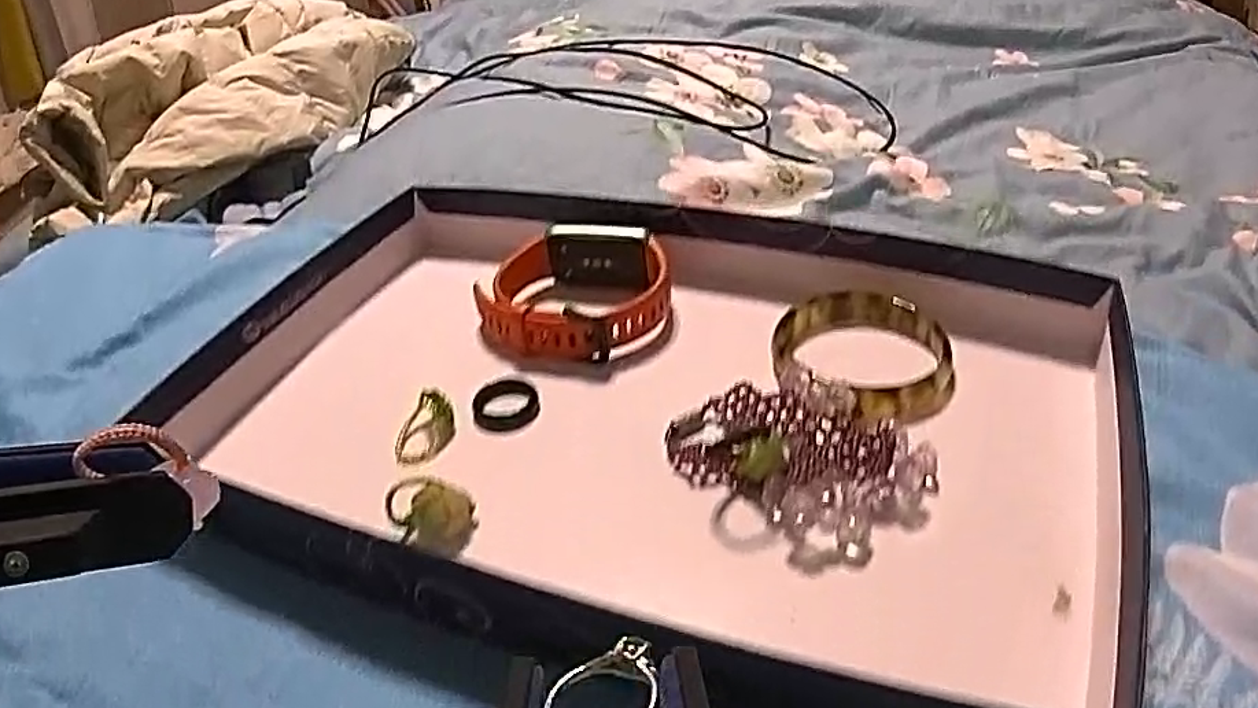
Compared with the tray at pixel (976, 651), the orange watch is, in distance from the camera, farther.
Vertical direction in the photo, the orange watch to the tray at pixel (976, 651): down.
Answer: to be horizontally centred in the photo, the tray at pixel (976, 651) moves left.
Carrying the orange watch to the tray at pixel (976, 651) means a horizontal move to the right in the frame.
